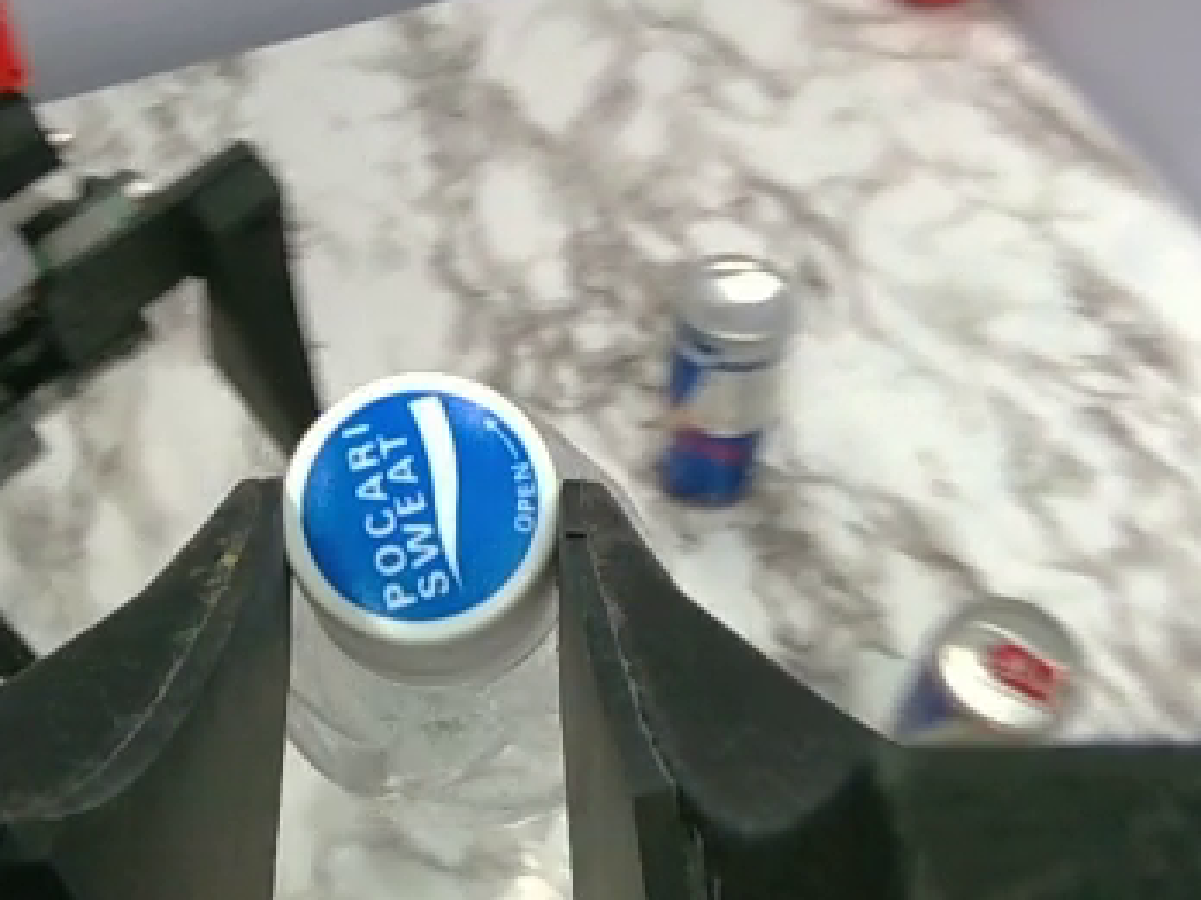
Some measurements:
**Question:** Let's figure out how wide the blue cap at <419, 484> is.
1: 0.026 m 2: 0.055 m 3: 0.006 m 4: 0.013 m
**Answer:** 1

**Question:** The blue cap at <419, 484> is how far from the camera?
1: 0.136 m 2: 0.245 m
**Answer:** 1

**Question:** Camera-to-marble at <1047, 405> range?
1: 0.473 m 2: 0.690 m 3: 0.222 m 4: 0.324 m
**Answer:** 2

